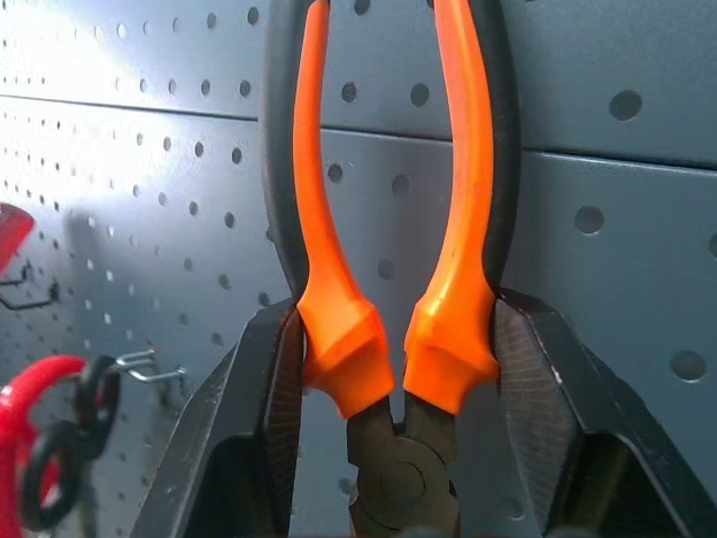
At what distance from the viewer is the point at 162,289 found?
215mm

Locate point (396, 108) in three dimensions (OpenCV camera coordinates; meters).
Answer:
(0.012, -0.048, 0.136)

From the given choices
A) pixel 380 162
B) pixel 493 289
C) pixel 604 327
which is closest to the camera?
pixel 493 289

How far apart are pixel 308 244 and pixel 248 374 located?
3.0 cm

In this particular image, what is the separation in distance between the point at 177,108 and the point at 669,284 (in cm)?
19.4

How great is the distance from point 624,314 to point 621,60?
0.196 ft

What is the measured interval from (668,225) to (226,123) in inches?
5.99

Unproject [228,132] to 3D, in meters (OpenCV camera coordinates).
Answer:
(-0.052, -0.054, 0.178)

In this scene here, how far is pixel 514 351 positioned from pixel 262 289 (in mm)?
111

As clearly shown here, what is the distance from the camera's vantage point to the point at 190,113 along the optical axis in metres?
0.192

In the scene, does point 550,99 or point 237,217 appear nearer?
point 550,99

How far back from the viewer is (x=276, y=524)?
0.068 metres

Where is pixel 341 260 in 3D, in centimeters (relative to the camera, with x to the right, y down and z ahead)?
(-0.3, -0.2, 9.4)

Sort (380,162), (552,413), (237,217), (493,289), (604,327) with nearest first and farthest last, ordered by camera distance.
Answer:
(552,413) < (493,289) < (604,327) < (380,162) < (237,217)

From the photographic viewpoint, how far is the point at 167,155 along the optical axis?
0.672ft

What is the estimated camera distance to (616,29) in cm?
10.1

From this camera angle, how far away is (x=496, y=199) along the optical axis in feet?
0.316

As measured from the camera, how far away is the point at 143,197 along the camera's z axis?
221 millimetres

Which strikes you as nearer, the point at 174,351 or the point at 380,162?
the point at 380,162

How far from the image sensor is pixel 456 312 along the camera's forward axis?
0.087 metres

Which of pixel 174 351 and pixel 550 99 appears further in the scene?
pixel 174 351

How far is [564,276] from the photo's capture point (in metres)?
0.117

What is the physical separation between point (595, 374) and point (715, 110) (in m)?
0.067
